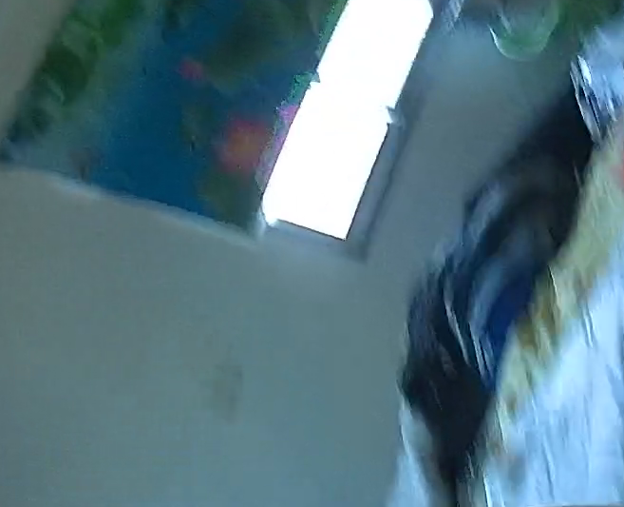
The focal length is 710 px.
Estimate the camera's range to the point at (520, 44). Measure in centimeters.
Depth: 222.2 centimeters.
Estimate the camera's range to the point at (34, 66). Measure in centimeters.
Depth: 274.4 centimeters.
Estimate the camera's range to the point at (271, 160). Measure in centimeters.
Depth: 255.9 centimeters.
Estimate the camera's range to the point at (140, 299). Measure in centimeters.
Depth: 251.1 centimeters.
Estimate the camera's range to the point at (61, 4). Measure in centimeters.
Depth: 278.6 centimeters.
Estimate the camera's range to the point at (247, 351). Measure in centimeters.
Depth: 243.7 centimeters.
